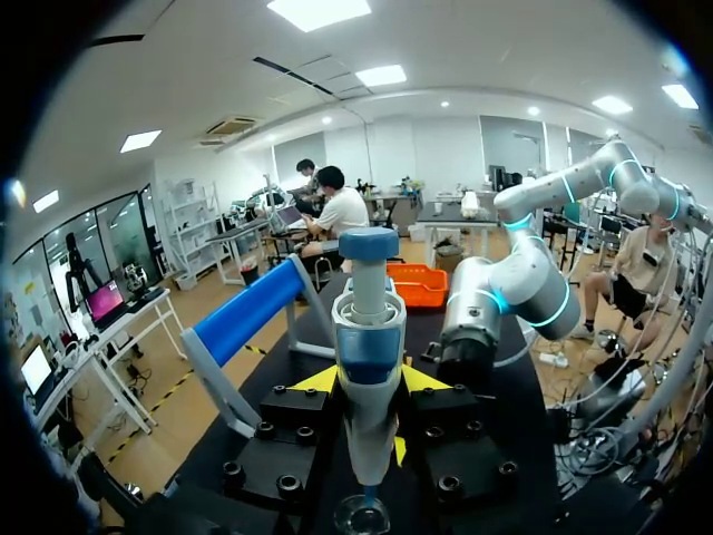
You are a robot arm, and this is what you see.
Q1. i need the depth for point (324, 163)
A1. 5.41 m

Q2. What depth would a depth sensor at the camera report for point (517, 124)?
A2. 3.72 m

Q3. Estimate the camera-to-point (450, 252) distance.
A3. 2.42 m

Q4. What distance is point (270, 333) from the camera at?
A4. 1.98 m

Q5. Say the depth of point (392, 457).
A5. 0.32 m

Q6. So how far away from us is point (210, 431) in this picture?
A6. 0.35 m

